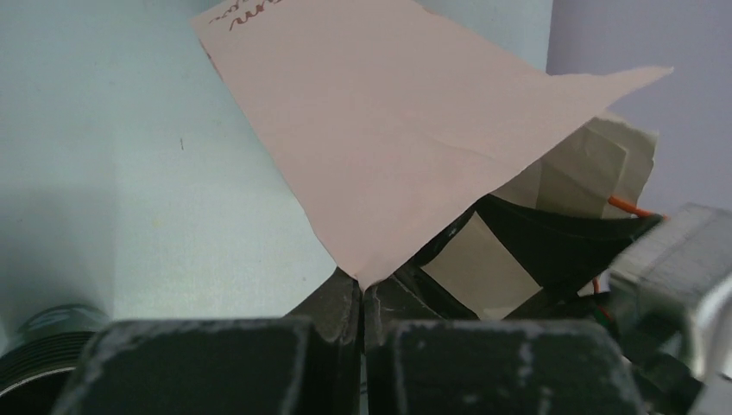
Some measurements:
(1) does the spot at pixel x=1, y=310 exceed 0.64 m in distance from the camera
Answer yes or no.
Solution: No.
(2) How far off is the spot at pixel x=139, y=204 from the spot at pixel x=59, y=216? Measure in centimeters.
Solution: About 5.5 cm.
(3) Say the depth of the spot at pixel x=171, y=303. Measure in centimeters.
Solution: About 35.0 cm.
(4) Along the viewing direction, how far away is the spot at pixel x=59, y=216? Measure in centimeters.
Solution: About 28.9 cm.
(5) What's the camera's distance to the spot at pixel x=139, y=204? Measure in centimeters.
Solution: About 32.1 cm.
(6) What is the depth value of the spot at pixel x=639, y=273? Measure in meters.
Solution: About 0.102 m.
